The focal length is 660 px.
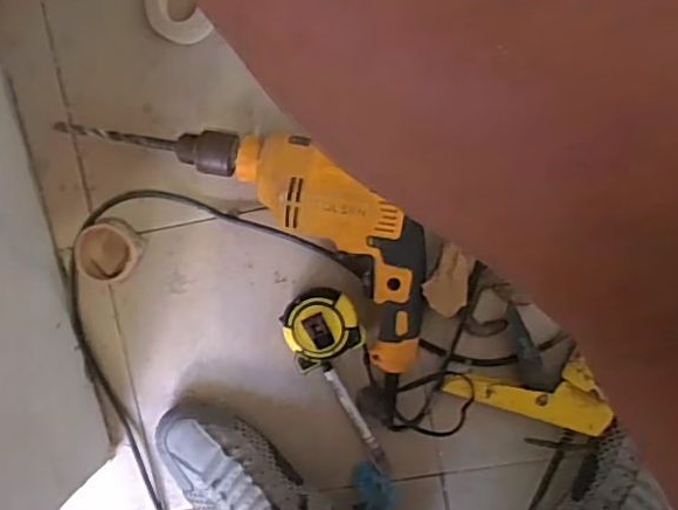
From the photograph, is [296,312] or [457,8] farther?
[296,312]

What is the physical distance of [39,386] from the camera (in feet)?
1.909

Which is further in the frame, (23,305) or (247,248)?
(247,248)

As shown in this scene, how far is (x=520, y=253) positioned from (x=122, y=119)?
0.559m

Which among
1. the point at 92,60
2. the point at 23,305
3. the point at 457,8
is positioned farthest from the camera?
the point at 92,60

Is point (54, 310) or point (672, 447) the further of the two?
point (54, 310)

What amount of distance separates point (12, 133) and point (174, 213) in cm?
17.3

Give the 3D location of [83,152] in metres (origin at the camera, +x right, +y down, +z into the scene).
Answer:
(-0.255, -0.102, 0.651)

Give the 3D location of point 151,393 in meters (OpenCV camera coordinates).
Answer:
(-0.195, 0.144, 0.680)

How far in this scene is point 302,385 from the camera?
0.667 m

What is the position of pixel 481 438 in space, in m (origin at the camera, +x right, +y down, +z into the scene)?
(0.134, 0.174, 0.633)

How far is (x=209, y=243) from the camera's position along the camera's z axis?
25.83 inches

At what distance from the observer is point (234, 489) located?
62.7 centimetres

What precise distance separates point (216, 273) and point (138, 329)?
103mm

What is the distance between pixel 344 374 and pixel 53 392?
27.5 centimetres

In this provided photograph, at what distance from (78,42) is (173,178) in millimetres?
162

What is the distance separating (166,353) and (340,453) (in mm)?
205

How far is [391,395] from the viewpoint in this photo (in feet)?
2.094

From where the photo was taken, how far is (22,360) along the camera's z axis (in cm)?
55.9

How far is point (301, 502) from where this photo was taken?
0.608 meters

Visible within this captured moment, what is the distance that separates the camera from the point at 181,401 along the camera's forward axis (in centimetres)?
66.7

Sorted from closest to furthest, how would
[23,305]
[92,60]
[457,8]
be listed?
[457,8] < [23,305] < [92,60]

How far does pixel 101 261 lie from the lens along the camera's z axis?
2.159 ft
